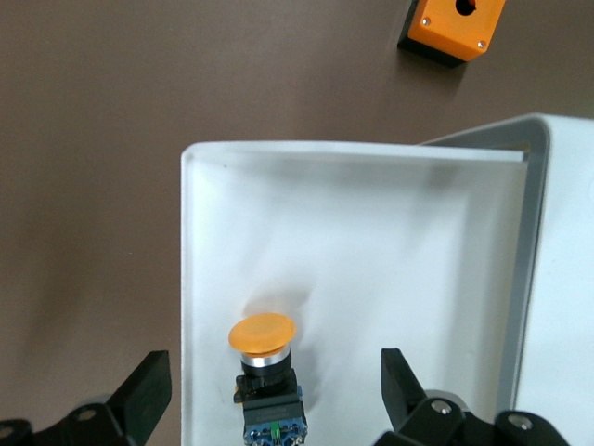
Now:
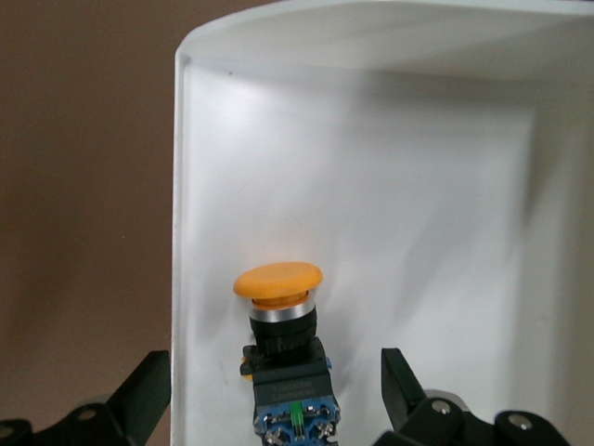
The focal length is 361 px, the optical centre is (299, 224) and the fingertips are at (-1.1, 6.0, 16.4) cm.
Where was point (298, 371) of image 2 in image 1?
[276, 400]
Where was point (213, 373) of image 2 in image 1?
[212, 395]
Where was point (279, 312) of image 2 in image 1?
[263, 359]
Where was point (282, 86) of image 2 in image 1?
[266, 176]
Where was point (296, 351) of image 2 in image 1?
[275, 386]
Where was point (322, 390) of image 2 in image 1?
[294, 414]
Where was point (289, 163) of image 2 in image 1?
[271, 237]
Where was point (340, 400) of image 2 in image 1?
[309, 416]
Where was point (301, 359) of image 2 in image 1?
[279, 391]
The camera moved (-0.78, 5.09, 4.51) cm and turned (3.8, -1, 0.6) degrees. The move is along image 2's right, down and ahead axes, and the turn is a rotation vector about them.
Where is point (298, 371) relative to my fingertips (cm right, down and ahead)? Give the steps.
Same point in image 1: (276, 400)
Lens distortion: small
Corrected for the turn = (276, 400) rotated by (-3.8, 1, -0.6) degrees = (284, 431)
Disparity in y = 431 - 371 = 60 px
Pixels from centre = 431 - 224 = 207 px
Depth = (focal length * move down - pixels from centre * move ahead) / disparity = (361 * 5.09 - 207 * 4.51) / 60 = (1837.49 - 933.57) / 60 = 903.92 / 60 = 15.1 cm
Right of the camera = (x - centre x) * depth / focal length = (298 - 299) * 15.1 / 361 = 0.0 cm
Down from the camera = (y - centre y) * depth / focal length = (371 - 224) * 15.1 / 361 = 6.1 cm
From the fingertips = (right, down, depth) - fingertips = (0.0, 6.1, 15.1) - (-1.1, 6.0, 16.4) = (1.1, 0.1, -1.3) cm
If I closed now, would that point be between the fingertips? yes
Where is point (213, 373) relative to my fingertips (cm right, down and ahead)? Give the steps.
Same point in image 1: (212, 395)
Lens distortion: small
Corrected for the turn = (212, 395) rotated by (-3.8, 1, -0.6) degrees = (218, 425)
Disparity in y = 425 - 373 = 52 px
Pixels from centre = 425 - 224 = 201 px
Depth = (focal length * move down - pixels from centre * move ahead) / disparity = (361 * 5.09 - 201 * 4.51) / 52 = (1837.49 - 906.51) / 52 = 930.98 / 52 = 17.9 cm
Right of the camera = (x - centre x) * depth / focal length = (213 - 299) * 17.9 / 361 = -4.3 cm
Down from the camera = (y - centre y) * depth / focal length = (373 - 224) * 17.9 / 361 = 7.4 cm
From the fingertips = (right, down, depth) - fingertips = (-4.3, 7.4, 17.9) - (-1.1, 6.0, 16.4) = (-3.2, 1.4, 1.5) cm
If I closed now, would that point be between the fingertips? maybe
